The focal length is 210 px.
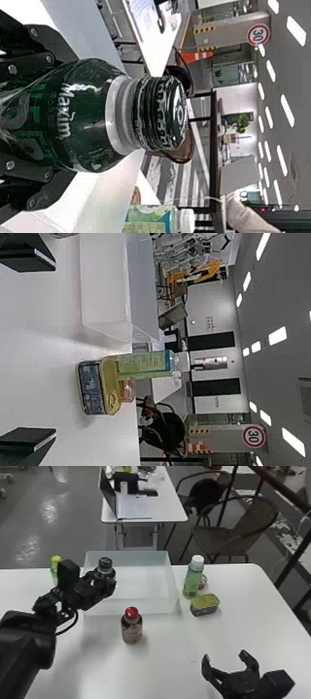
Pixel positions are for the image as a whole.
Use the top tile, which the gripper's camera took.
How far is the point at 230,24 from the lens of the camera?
24.867ft

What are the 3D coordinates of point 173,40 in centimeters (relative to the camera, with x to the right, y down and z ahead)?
(14.2, -59.4, 162.4)

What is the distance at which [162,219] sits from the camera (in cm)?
36.6

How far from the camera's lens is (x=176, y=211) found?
380mm

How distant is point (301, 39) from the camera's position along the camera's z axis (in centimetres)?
429.9

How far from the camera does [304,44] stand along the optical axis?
13.690 ft

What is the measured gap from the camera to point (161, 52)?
4.339ft

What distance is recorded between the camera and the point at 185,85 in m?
1.766

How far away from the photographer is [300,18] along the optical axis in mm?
4293
